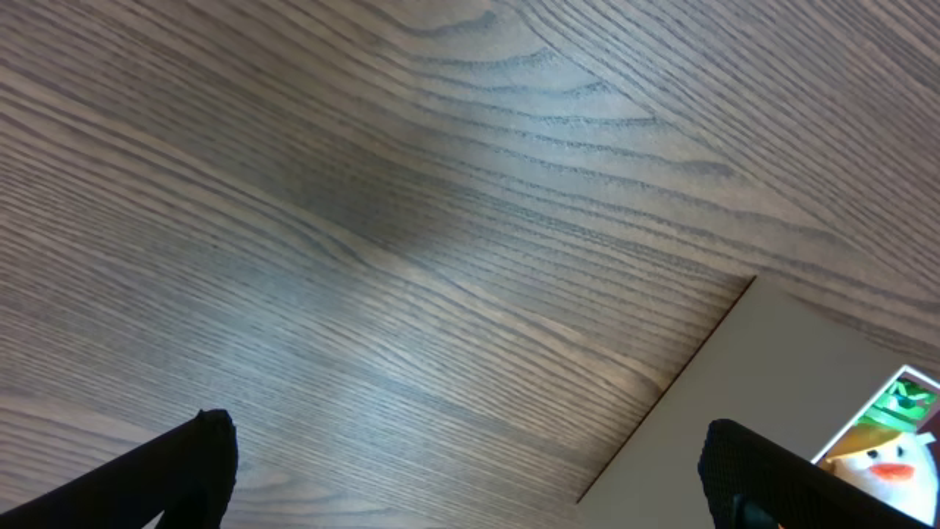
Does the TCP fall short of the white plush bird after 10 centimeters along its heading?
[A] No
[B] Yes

[B] Yes

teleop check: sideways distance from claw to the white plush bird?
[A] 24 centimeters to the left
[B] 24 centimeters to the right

[B] 24 centimeters to the right

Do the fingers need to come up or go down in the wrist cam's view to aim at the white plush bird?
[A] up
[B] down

[B] down

